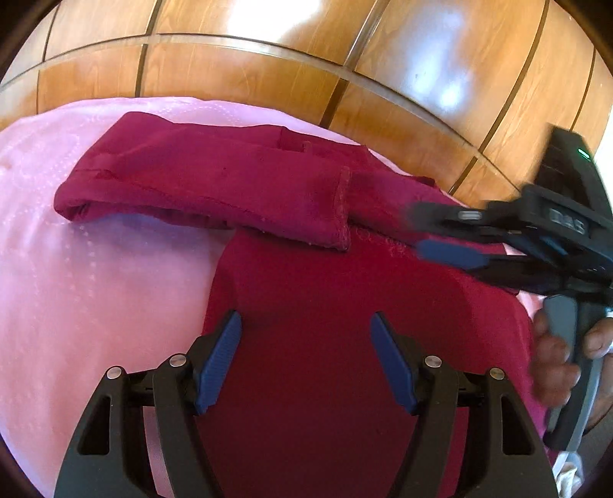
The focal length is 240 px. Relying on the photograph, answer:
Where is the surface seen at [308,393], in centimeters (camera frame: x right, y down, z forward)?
(0.1, 7.0, 10.4)

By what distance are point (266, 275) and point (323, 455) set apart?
0.11 metres

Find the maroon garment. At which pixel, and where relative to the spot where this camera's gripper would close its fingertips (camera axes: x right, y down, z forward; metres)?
(306, 306), offset (0.000, -0.004, 0.008)

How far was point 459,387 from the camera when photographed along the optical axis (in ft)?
0.21

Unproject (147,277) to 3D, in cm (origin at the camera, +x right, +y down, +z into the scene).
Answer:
(-9.2, 1.3, 11.3)

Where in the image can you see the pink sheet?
(95, 287)

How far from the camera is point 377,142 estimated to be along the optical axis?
45.8 centimetres

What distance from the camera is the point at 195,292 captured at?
12.3 centimetres

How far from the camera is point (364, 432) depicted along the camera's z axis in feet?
0.31

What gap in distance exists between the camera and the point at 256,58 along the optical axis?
1.026ft

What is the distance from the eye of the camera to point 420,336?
0.488 ft

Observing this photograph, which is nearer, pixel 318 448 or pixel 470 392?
pixel 470 392

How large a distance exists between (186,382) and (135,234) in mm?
111

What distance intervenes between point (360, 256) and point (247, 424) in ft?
0.46

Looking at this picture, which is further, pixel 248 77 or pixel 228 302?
pixel 248 77

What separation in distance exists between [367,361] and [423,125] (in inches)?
20.33

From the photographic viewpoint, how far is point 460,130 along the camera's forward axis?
425 millimetres

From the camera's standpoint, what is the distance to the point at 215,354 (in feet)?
0.26

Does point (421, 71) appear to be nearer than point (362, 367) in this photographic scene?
No
